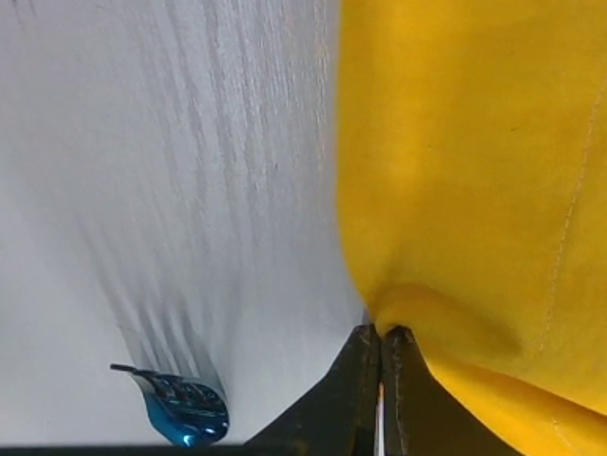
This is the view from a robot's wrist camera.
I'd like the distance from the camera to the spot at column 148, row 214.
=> Looks like 139 millimeters.
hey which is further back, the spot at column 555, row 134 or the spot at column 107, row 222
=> The spot at column 107, row 222, by depth.
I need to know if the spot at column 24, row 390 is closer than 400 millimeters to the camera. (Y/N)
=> Y
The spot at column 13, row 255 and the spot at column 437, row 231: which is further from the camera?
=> Looks like the spot at column 13, row 255.
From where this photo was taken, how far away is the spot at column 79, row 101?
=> That's 126 millimeters.
